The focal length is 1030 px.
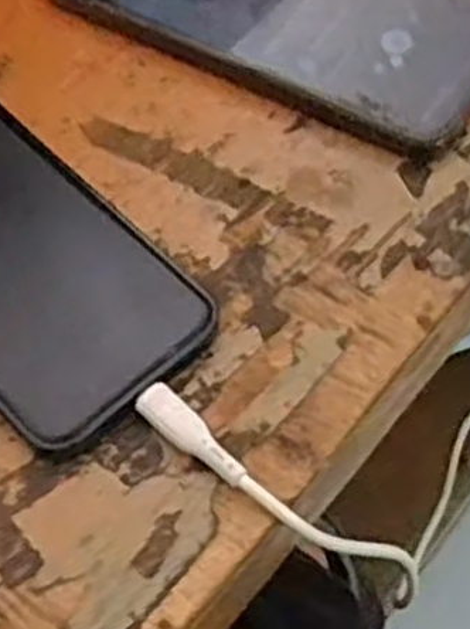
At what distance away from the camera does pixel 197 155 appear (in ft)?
1.20

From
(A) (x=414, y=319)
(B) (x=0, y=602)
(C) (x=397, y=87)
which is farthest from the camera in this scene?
(C) (x=397, y=87)

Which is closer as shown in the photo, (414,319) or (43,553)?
(43,553)

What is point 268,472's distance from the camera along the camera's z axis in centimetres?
30.4

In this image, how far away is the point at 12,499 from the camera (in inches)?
11.78

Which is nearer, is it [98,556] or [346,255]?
[98,556]

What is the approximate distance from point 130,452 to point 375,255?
0.346 feet

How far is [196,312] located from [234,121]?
0.09m

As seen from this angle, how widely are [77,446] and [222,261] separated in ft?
0.26

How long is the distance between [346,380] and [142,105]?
0.433ft

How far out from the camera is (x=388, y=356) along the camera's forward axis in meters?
0.33

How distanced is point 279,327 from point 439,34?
132 mm

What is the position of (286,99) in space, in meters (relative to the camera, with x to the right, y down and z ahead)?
(0.019, -0.078, 0.376)

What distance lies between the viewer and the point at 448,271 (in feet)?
1.12

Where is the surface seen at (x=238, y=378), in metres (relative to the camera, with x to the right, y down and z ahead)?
(0.001, 0.020, 0.321)

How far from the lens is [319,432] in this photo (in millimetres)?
312

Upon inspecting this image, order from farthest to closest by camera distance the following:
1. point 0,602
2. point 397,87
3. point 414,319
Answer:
1. point 397,87
2. point 414,319
3. point 0,602

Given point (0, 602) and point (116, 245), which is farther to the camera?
point (116, 245)

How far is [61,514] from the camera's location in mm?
297

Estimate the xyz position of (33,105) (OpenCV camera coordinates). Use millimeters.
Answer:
(-75, -77, 378)

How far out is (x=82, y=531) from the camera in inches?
11.59

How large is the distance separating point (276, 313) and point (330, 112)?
3.28 inches

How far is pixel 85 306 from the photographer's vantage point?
1.062 feet
